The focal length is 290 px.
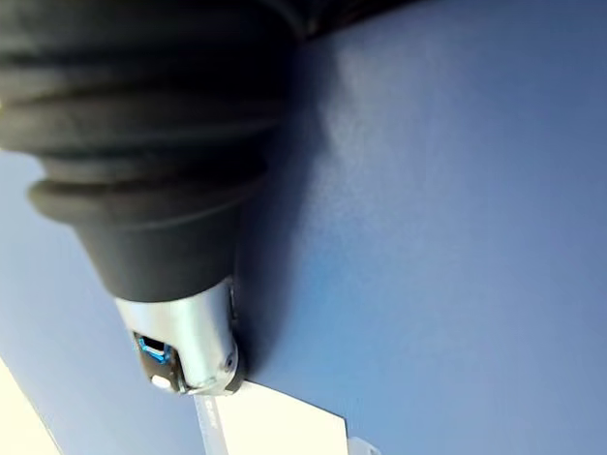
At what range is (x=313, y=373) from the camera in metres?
0.092

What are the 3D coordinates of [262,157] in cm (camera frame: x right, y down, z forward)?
(-1.1, -1.8, 7.6)

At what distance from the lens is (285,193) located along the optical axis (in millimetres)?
85

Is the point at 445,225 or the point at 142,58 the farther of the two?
the point at 445,225

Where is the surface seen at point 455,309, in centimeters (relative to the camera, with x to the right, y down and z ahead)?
(4.1, 2.2, 7.8)

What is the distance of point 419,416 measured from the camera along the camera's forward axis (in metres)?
0.085

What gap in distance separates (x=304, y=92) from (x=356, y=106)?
0.013 m

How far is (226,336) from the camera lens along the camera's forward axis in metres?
0.087

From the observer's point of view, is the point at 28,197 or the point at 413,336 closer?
the point at 28,197

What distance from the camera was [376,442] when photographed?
0.289ft

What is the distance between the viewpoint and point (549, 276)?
0.223 ft

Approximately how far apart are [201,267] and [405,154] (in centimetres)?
5.7

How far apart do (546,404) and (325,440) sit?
64 mm

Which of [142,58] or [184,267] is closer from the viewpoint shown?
[142,58]

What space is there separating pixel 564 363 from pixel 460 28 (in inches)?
3.23

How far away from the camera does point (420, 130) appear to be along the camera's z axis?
0.219 feet

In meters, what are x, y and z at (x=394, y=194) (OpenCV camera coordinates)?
(0.022, -0.008, 0.073)

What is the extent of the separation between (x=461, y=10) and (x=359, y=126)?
0.098 ft

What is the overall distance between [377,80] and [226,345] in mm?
82

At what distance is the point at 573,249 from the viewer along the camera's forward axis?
2.57 inches

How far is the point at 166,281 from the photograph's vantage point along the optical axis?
6.8 cm
